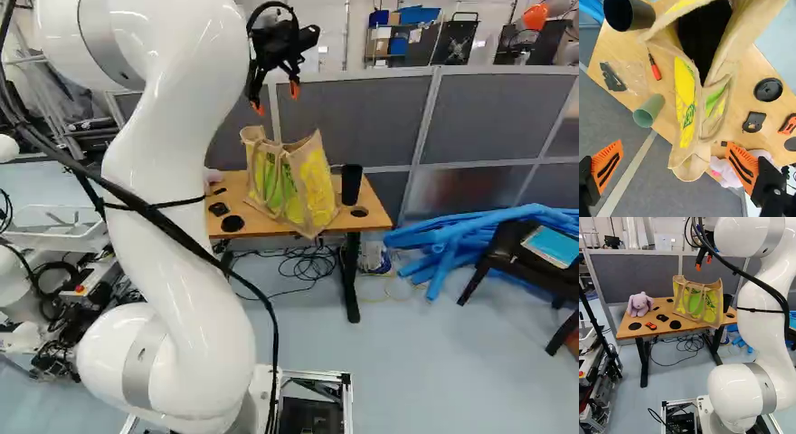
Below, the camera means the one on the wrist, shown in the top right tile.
- How long is the green cup @ 648,110? Tell me briefly.
- 173mm, roughly.
- Looking at the picture, what's the actual width of the green cup @ 648,110? Tell me briefly.
- Maybe 74mm.
- Looking at this photo, what's the depth of the screwdriver @ 654,67? Tell me briefly.
- Somewhere near 549mm.
